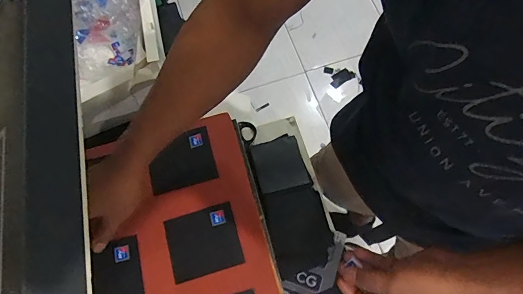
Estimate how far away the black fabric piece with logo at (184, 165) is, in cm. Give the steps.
Endpoints: (149, 169), (212, 151)
Physical size ≈ 10.0 cm
Size in the image = sqrt((212 - 149)^2 + (169 - 151)^2) = 66 px
Focal length ≈ 370 px
Distance from the camera = focal length * physical size / size in the image = 370 * 10.0 / 66 = 56.1 cm
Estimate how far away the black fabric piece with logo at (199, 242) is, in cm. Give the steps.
Endpoints: (170, 253), (237, 232)
Physical size ≈ 10.0 cm
Size in the image = sqrt((237 - 170)^2 + (253 - 232)^2) = 70 px
Distance from the camera = focal length * physical size / size in the image = 370 * 10.0 / 70 = 52.9 cm
